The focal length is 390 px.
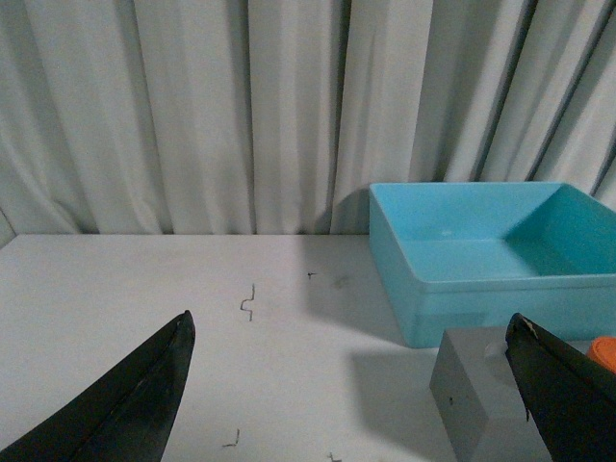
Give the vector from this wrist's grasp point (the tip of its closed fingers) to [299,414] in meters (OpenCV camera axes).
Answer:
(-0.016, 0.146, 0.259)

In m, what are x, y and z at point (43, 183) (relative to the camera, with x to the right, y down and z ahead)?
(-0.397, -0.080, 0.572)

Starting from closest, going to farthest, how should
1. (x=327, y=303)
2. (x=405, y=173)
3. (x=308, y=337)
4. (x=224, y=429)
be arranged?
(x=224, y=429)
(x=308, y=337)
(x=327, y=303)
(x=405, y=173)

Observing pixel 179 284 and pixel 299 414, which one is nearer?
pixel 299 414

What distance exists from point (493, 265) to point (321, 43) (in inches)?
15.52

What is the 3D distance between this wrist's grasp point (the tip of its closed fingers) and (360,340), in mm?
356

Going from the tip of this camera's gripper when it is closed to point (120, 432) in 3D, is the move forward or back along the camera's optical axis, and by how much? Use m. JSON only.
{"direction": "back", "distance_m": 0.034}

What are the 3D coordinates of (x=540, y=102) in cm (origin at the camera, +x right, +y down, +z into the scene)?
(31.3, -18.1, 51.3)

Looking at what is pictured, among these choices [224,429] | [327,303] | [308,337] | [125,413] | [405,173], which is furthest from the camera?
[405,173]

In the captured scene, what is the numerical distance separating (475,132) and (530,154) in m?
0.100

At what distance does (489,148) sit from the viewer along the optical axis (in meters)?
0.568

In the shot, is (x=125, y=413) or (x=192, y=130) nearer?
(x=125, y=413)

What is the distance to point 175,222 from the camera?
2.000 feet

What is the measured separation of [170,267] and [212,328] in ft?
0.473

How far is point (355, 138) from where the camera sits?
527 mm

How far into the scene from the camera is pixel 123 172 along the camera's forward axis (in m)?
0.549

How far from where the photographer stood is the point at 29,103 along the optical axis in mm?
505

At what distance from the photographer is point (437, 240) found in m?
0.621

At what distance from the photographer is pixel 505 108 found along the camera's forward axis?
528 millimetres

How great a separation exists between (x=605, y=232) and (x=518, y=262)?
11.5 centimetres

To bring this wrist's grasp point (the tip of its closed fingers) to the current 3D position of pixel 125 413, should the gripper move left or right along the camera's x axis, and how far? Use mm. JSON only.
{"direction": "left", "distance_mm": 42}

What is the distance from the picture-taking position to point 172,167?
1.809 ft

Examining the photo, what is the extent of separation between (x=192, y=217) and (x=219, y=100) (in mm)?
192

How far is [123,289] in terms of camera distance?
0.511 m

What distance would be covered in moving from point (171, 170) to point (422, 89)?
0.367 meters

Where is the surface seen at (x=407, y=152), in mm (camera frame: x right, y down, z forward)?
(144, -121, 553)

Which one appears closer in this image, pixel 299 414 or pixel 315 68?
pixel 299 414
